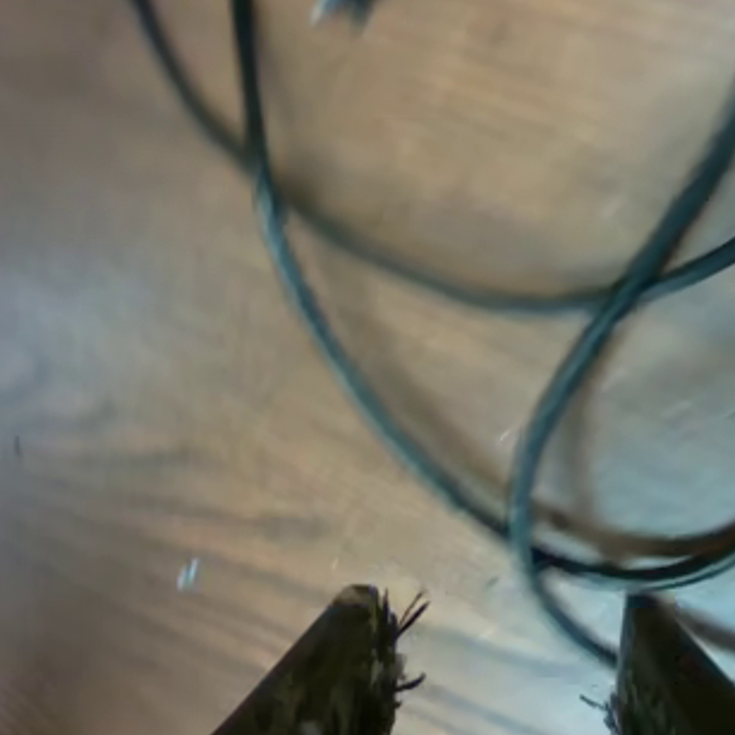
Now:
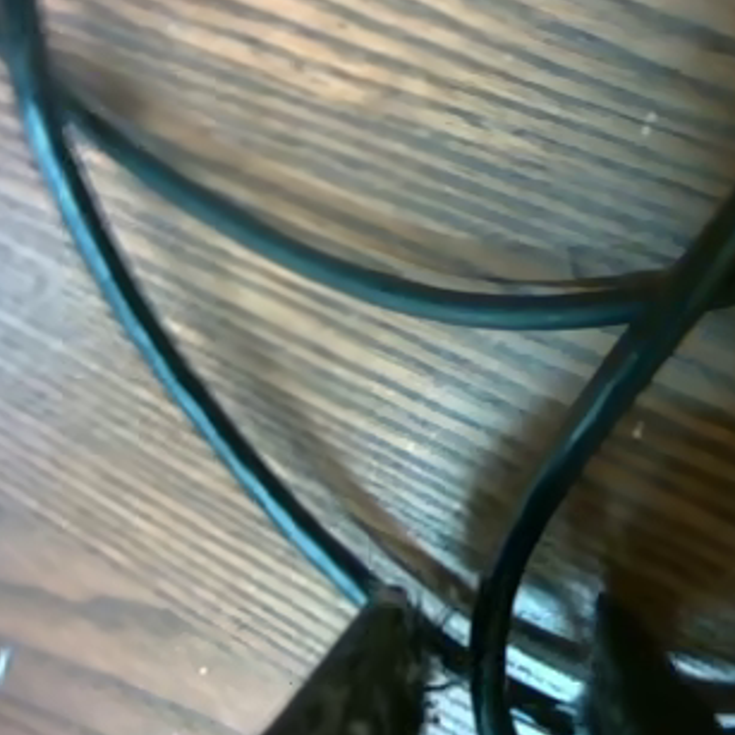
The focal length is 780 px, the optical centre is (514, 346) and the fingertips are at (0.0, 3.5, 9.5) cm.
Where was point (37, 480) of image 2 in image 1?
[228, 436]
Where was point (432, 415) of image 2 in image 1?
[489, 375]
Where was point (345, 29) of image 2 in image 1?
[444, 142]
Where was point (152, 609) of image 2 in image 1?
[302, 521]
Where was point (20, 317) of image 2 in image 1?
[229, 325]
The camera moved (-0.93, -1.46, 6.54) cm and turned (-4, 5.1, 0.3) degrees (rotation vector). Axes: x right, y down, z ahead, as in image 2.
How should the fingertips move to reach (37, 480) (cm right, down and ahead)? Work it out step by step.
In image 1: (228, 436)
Lens distortion: small
Corrected for the turn = (228, 436) rotated by (4, -5.1, -0.3) degrees = (149, 385)
Parallax in x = 149 − 37 = 112 px
Pixels from centre = 149 − 514 = -365 px
Depth = (focal length × move right − pixels from centre × move ahead) ÷ parallax = (780 × (-0.93) − (-365) × 6.54) ÷ 112 = (-725.4 − (-2387.1)) ÷ 112 = 1661.7 ÷ 112 = 14.8 cm
Right of the camera ≈ -9.2 cm
Down from the camera ≈ 2.6 cm
Offset = (right, down, depth) − fingertips = (-9.2, 2.6, 14.8) − (0.0, 3.5, 9.5) = (-9.2, -0.9, 5.3) cm
Between the fingers? no
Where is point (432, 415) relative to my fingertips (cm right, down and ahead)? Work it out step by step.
In image 1: (489, 375)
Lens distortion: small
Corrected for the turn = (489, 375) rotated by (4, -5.1, -0.3) degrees = (419, 321)
Parallax in y = 321 − 415 = -94 px
Pixels from centre = 321 − 346 = -25 px
Depth = (focal length × move down − pixels from centre × move ahead) ÷ parallax = (780 × (-1.46) − (-25) × 6.54) ÷ (-94) = (-1138.8 − (-163.5)) ÷ (-94) = -975.3 ÷ (-94) = 10.4 cm
Right of the camera = (x − centre x) × depth ÷ focal length = (432 − 514) × 10.4 ÷ 780 = -1.1 cm
Down from the camera = (y − centre y) × depth ÷ focal length = (415 − 346) × 10.4 ÷ 780 = 0.9 cm
Offset = (right, down, depth) − fingertips = (-1.1, 0.9, 10.4) − (0.0, 3.5, 9.5) = (-1.1, -2.6, 0.9) cm
Between the fingers? no
